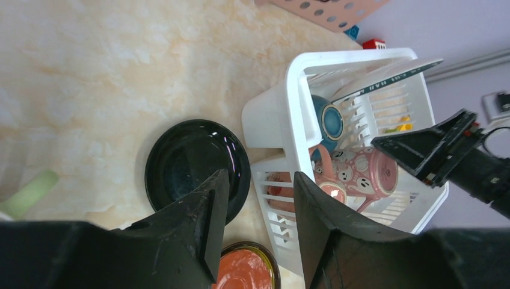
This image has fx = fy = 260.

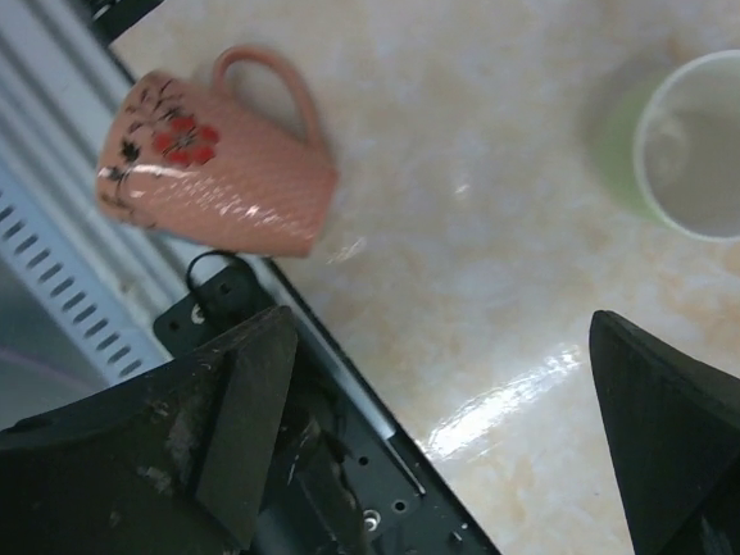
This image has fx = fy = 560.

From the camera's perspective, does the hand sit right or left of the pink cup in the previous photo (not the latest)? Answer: left
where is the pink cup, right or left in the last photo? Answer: left
